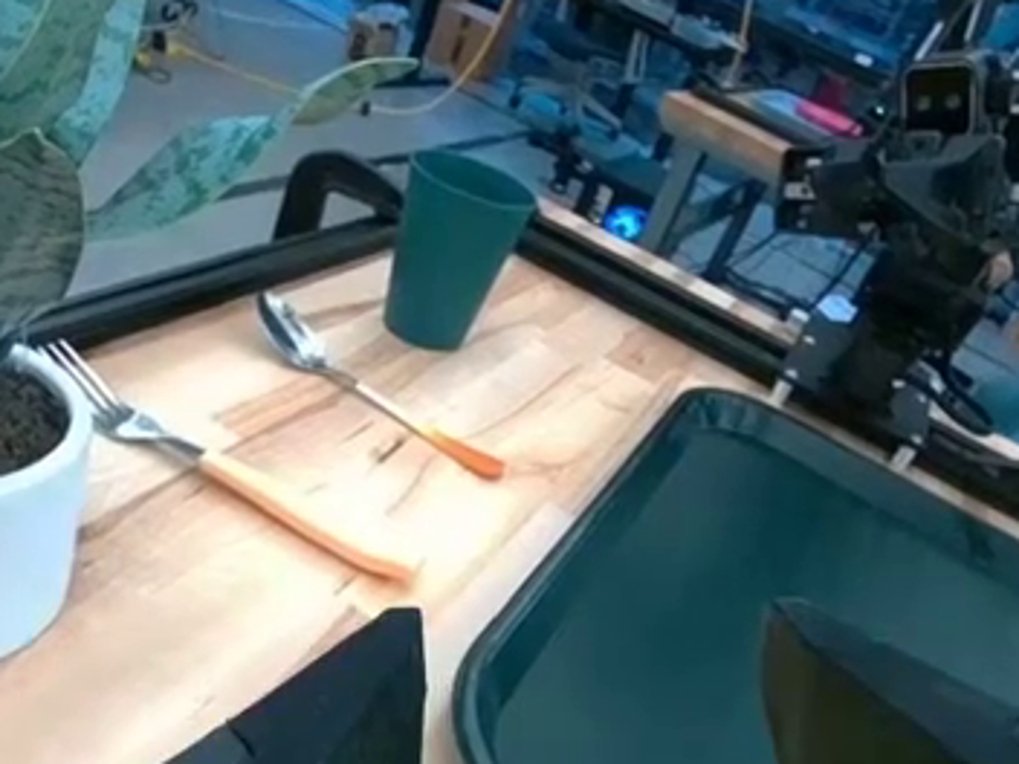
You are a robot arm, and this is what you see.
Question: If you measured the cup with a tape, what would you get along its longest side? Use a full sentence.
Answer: From one end to the other, the cup is roughly 122 mm.

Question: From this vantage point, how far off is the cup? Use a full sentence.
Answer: The distance from the camera to the cup comes out to 554 mm.

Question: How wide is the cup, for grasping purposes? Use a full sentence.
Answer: In reality, the cup is 64 mm wide.

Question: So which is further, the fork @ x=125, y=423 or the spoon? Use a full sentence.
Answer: Of the fork @ x=125, y=423 and the spoon, the one farther from the camera is the spoon.

